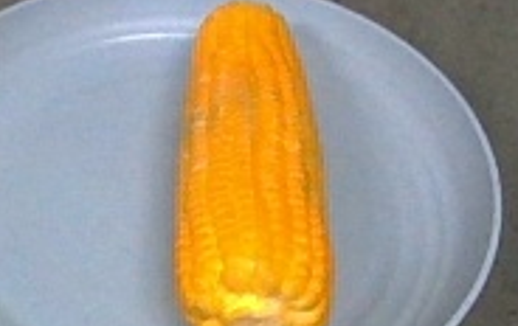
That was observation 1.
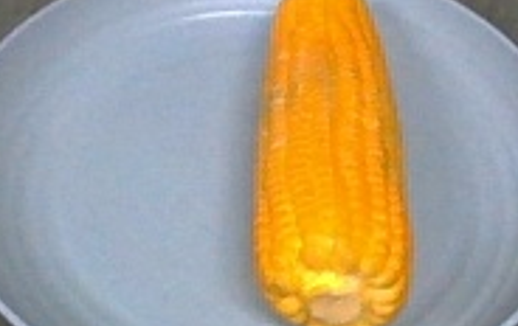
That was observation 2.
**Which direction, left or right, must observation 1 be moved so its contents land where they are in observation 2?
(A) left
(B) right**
B

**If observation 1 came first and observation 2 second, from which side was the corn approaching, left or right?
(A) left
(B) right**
A

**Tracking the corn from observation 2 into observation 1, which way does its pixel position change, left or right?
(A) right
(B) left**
B

